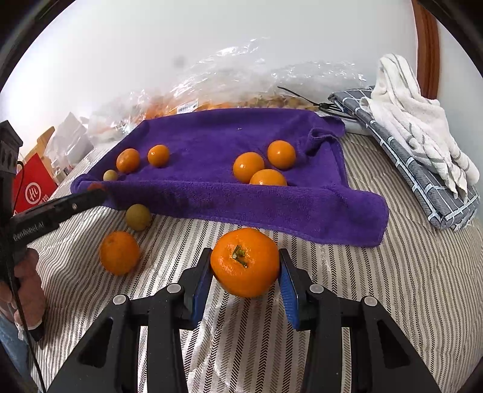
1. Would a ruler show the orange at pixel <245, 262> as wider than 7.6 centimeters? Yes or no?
No.
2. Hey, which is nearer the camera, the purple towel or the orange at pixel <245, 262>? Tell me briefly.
The orange sits closer.
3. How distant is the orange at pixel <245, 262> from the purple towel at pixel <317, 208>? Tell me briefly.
About 7.3 centimeters, straight-line.
